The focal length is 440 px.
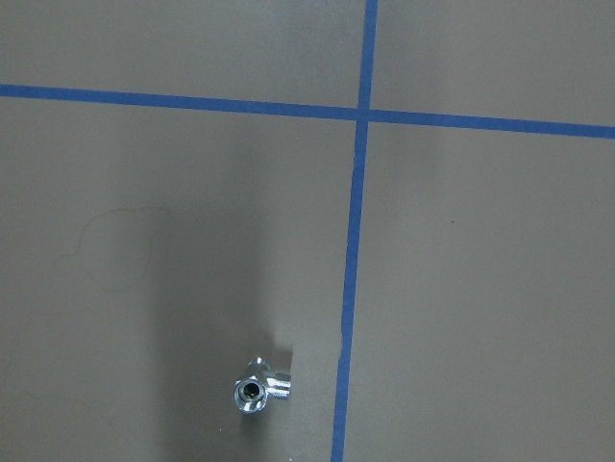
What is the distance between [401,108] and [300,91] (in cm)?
8.7

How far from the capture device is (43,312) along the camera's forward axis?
37.7 cm

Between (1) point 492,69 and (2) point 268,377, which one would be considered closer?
(2) point 268,377

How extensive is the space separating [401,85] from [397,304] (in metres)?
0.186

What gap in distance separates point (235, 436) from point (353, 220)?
0.209m

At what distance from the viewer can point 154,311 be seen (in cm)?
37.7

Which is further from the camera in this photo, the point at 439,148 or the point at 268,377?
the point at 439,148

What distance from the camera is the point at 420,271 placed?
14.83 inches

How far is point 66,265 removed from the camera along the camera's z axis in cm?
37.7

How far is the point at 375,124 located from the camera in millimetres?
376

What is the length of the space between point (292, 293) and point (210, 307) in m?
0.070

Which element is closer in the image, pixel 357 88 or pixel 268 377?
pixel 268 377

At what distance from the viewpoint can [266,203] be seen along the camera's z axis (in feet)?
1.234

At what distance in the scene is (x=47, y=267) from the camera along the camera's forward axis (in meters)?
0.377

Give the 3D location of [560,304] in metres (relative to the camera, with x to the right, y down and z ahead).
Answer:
(0.216, 0.064, 0.377)

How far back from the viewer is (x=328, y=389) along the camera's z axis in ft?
1.235

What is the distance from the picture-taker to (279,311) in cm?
37.7

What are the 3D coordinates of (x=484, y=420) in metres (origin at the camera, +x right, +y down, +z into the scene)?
(0.151, 0.162, 0.377)

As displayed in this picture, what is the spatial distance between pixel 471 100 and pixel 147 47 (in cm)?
27.8

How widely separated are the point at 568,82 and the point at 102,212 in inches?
16.17

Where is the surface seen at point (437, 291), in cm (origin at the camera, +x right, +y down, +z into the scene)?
(11.0, 5.2, 37.7)
